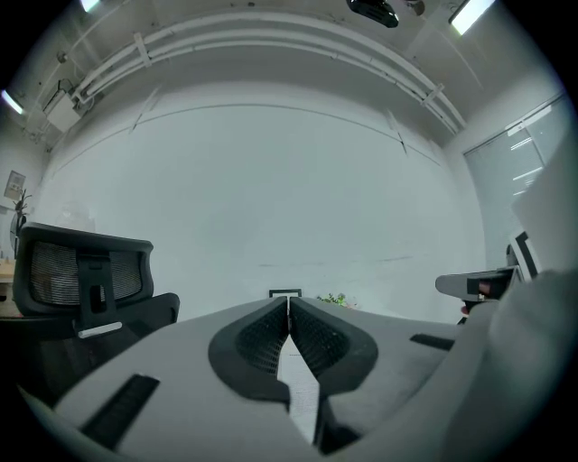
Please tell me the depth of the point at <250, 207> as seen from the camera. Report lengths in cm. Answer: about 66 cm
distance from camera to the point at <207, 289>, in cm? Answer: about 56 cm
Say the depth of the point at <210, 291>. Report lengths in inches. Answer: about 22 in
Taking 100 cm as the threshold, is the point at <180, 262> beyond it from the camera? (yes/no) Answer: no
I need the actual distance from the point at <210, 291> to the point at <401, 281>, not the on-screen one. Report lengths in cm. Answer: about 113 cm
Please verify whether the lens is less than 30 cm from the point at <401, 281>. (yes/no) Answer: no
